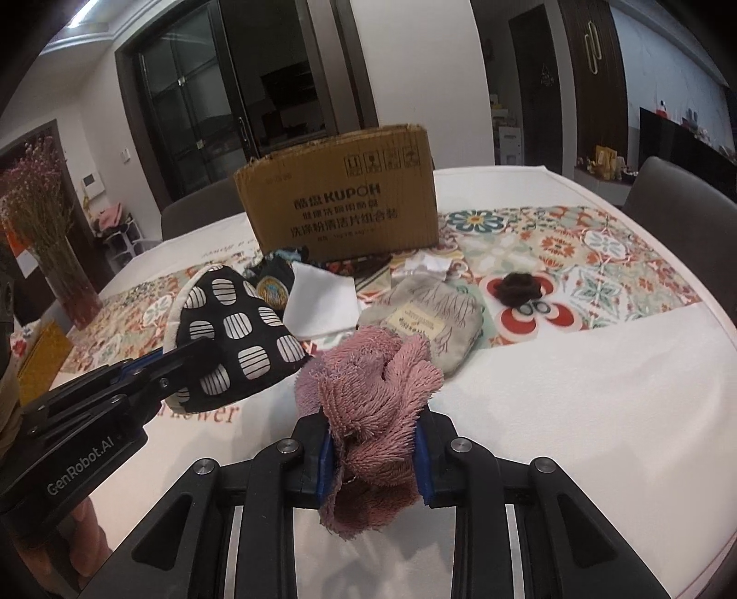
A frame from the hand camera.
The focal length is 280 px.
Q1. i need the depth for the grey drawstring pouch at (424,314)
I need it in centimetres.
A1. Somewhere near 24.5 centimetres.

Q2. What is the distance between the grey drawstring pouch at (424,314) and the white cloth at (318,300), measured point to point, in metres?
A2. Roughly 0.109 metres.

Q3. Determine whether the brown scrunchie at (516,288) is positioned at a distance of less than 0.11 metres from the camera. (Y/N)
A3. N

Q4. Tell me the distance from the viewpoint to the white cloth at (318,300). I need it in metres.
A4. Roughly 0.285 metres.

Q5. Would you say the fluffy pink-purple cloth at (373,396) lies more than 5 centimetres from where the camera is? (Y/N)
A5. Y

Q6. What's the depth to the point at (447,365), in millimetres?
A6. About 204 millimetres.

